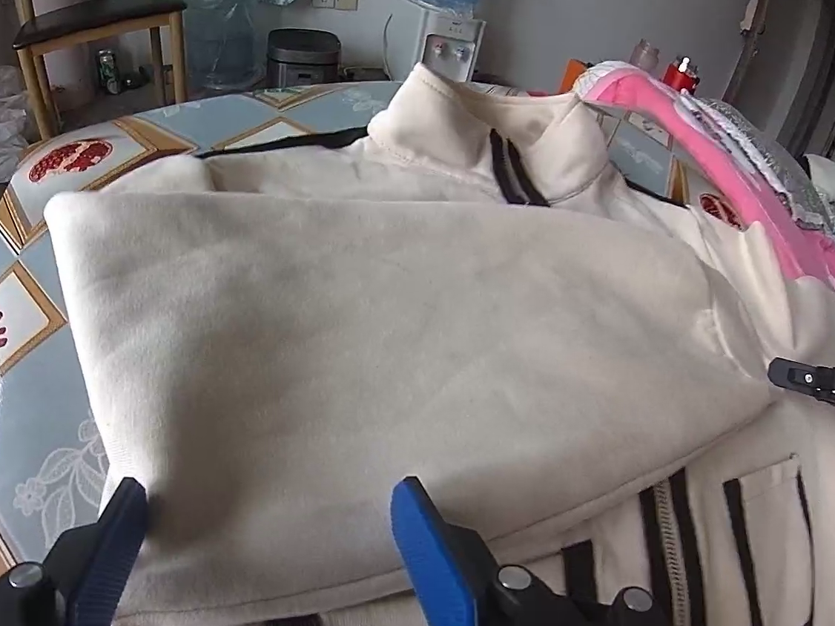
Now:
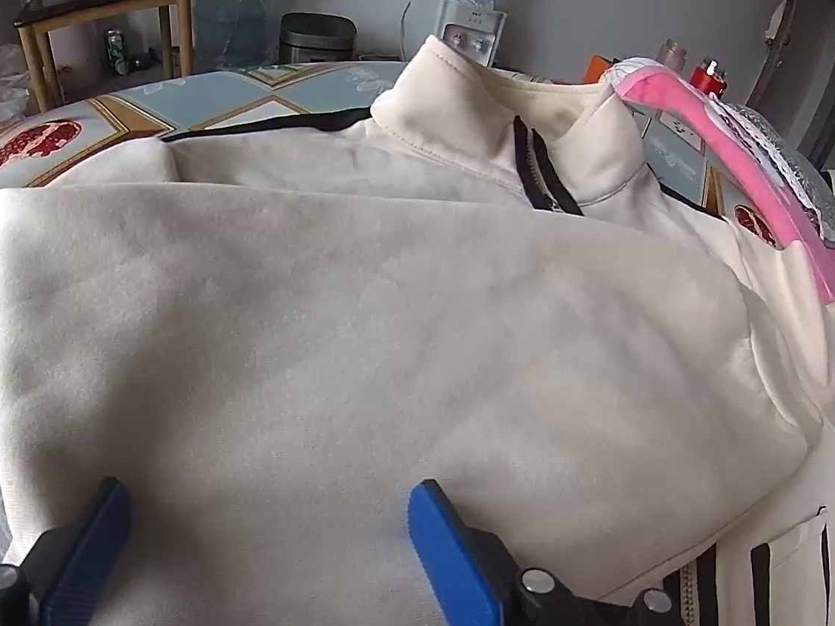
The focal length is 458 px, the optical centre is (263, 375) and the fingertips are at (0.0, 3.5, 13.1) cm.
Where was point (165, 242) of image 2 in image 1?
[216, 238]
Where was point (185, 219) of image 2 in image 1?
[230, 220]
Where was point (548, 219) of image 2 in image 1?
[524, 212]
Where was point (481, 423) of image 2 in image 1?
[478, 371]
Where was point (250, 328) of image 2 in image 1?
[290, 301]
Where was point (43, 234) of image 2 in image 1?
[109, 228]
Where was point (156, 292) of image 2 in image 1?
[214, 274]
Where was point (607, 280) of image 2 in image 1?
[578, 262]
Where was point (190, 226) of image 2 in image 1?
[235, 226]
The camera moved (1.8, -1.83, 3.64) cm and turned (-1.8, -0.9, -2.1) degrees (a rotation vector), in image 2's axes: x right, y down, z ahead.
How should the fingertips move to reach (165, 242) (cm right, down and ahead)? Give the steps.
Match in image 1: (216, 238)
Lens distortion: small
Corrected for the turn = (216, 238) rotated by (1.8, 0.9, 2.1) degrees = (228, 221)
Shift in x = 228 - 165 = 63 px
Pixels from centre = 228 - 263 = -35 px
Depth = (focal length · move right - pixels from centre · move ahead) / shift = (458 · 1.8 - (-35) · 3.64) / 63 = (824.4 - (-127.4)) / 63 = 951.8 / 63 = 15.1 cm
Right of the camera ≈ -3.4 cm
Down from the camera ≈ -4.6 cm
From the fingertips = (right, down, depth) - fingertips = (-3.4, -4.6, 15.1) - (0.0, 3.5, 13.1) = (-3.4, -8.1, 2.0) cm
Would the fingertips close on that exact spot? no
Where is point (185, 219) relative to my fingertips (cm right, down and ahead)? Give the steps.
Match in image 1: (230, 220)
Lens distortion: small
Corrected for the turn = (230, 220) rotated by (1.8, 0.9, 2.1) degrees = (243, 203)
Shift in x = 243 - 185 = 58 px
Pixels from centre = 243 - 263 = -20 px
Depth = (focal length · move right - pixels from centre · move ahead) / shift = (458 · 1.8 - (-20) · 3.64) / 58 = (824.4 - (-72.8)) / 58 = 897.2 / 58 = 15.5 cm
Right of the camera ≈ -2.8 cm
Down from the camera ≈ -5.6 cm
From the fingertips = (right, down, depth) - fingertips = (-2.8, -5.6, 15.5) - (0.0, 3.5, 13.1) = (-2.8, -9.1, 2.4) cm
Would the fingertips close on that exact spot? no
